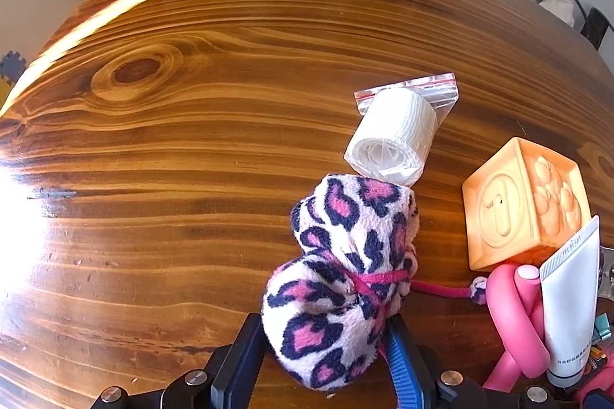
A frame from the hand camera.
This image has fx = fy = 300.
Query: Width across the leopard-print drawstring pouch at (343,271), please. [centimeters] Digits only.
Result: 4.6
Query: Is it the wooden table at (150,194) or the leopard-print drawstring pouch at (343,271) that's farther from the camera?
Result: wooden table
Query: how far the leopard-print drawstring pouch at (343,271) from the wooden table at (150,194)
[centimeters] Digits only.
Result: 10.9
